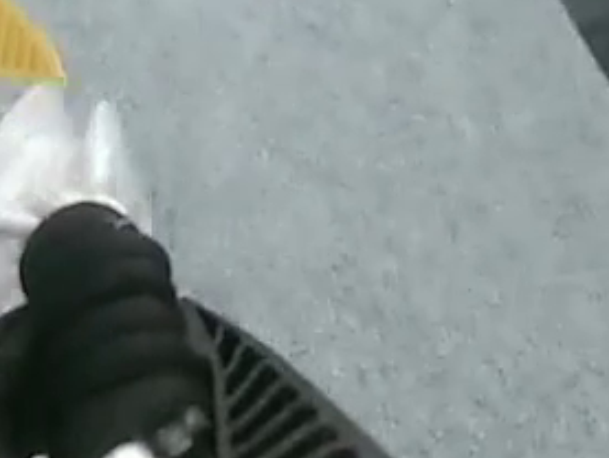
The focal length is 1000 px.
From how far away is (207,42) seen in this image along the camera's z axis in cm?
44.4

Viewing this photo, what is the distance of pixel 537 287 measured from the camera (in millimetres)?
485

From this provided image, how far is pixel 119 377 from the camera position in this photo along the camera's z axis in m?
0.11

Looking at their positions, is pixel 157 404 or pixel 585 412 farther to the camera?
pixel 585 412

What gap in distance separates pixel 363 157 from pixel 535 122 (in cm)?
11.2

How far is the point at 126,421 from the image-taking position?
111 mm

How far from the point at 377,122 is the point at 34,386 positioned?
0.37 metres

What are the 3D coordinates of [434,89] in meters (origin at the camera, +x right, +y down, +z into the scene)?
(0.063, -0.069, 0.501)

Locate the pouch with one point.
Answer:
(38, 168)

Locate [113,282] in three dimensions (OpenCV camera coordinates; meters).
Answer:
(-0.024, 0.007, 0.122)

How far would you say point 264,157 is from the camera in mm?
436

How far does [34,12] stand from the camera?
40.5 cm

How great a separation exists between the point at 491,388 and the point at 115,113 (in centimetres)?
20.0

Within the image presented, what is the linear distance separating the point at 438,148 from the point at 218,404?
388 mm

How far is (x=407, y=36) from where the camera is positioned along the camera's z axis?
50.6 centimetres

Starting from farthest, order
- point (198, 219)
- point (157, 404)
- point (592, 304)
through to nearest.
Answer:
point (592, 304)
point (198, 219)
point (157, 404)

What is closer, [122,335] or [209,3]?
[122,335]

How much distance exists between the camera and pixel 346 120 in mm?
466
